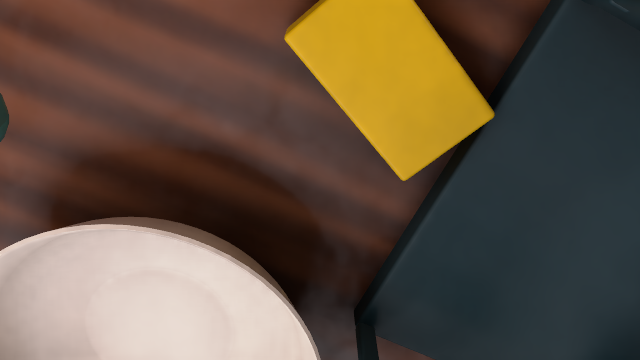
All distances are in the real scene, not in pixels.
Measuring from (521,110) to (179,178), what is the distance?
0.540ft

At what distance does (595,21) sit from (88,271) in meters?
0.26

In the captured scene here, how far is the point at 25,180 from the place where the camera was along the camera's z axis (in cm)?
27.3

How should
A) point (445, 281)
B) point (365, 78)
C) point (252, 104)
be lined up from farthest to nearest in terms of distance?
point (445, 281) → point (252, 104) → point (365, 78)

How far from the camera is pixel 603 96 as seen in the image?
0.792 ft

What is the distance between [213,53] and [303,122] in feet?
0.17

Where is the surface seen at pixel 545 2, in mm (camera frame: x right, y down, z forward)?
(98, -78, 240)

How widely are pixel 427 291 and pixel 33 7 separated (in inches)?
8.96

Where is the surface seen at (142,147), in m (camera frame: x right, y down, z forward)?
(-0.086, -0.016, 0.266)

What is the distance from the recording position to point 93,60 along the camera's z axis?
24.9 cm

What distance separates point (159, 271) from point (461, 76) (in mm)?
178

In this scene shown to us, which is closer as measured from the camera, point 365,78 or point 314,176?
point 365,78

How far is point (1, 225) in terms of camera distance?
0.927 ft

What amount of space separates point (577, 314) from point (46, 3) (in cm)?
29.8

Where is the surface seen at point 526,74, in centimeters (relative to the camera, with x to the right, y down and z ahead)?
(8.9, -4.6, 23.7)

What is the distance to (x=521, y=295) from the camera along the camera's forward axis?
0.28 m

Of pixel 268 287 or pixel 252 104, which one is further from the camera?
pixel 252 104

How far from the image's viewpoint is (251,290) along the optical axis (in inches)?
11.10

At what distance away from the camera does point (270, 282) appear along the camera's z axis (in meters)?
0.24

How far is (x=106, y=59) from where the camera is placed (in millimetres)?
249

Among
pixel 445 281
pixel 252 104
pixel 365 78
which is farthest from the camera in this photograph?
pixel 445 281

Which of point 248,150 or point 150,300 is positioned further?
point 150,300

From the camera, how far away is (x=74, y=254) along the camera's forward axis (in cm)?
27.2
